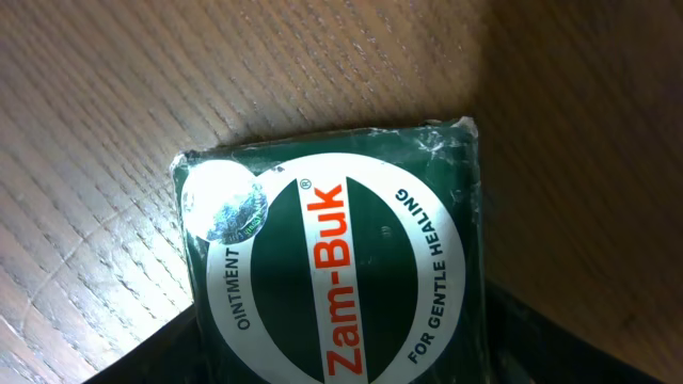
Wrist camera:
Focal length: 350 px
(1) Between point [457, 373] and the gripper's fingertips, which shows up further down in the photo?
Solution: point [457, 373]
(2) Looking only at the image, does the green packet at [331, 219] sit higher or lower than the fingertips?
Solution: higher
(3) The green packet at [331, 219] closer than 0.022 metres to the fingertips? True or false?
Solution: false
